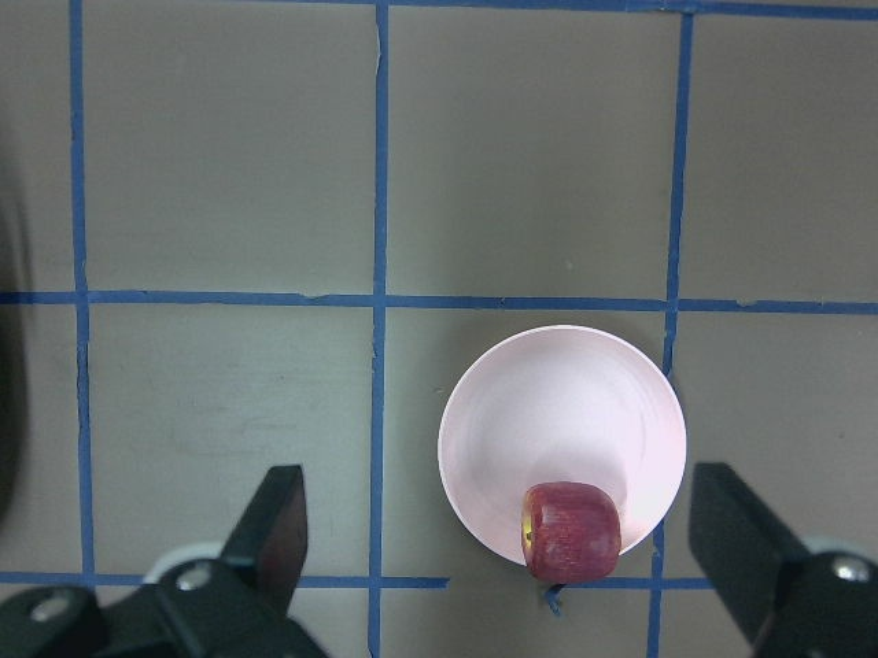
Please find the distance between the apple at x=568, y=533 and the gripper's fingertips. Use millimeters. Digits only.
330

